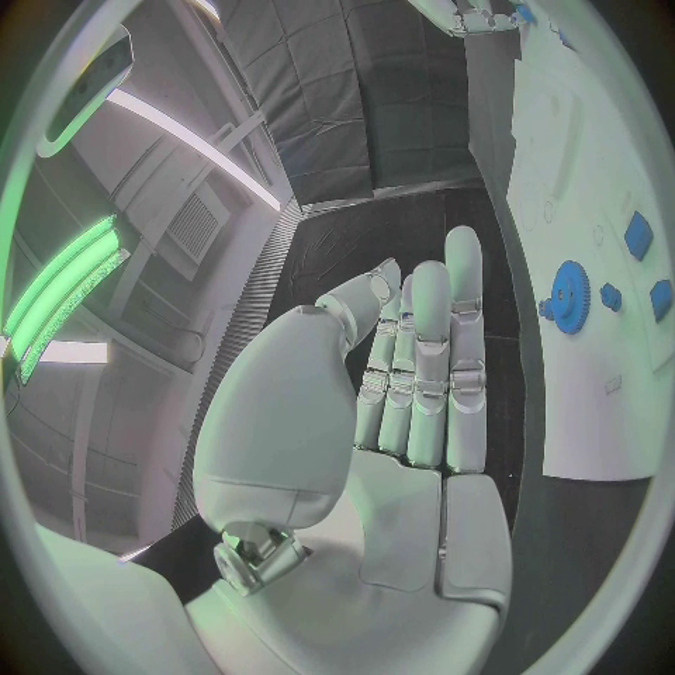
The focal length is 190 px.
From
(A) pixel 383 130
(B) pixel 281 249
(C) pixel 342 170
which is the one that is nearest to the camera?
(A) pixel 383 130

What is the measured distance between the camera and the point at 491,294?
2.221ft

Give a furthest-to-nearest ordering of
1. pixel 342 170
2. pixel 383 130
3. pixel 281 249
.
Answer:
1. pixel 281 249
2. pixel 342 170
3. pixel 383 130

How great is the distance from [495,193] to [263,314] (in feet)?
3.998

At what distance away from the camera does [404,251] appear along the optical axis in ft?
2.989

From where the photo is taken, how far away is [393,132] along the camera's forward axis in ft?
2.729

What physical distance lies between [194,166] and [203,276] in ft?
2.500

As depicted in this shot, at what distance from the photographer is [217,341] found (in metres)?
1.325

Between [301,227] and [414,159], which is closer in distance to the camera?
[414,159]

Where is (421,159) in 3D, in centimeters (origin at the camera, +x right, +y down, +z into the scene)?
(48.8, -86.9, 90.4)

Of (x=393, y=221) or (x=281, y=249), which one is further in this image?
(x=281, y=249)

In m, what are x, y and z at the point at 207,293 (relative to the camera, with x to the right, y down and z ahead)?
(-1.152, -0.319, 1.410)

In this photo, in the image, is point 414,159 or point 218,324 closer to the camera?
point 414,159

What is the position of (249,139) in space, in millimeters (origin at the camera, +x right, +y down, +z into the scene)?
(-1166, -2051, 1787)

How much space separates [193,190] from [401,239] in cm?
156.7

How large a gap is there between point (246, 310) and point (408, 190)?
1.297 meters

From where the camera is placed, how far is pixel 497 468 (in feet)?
1.530

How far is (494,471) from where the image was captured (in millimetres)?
467

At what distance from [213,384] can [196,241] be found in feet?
3.488

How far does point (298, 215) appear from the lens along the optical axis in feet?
4.891

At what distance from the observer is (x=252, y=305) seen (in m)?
1.266

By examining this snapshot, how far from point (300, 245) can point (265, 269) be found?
32.2 centimetres

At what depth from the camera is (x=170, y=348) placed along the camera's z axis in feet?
3.936
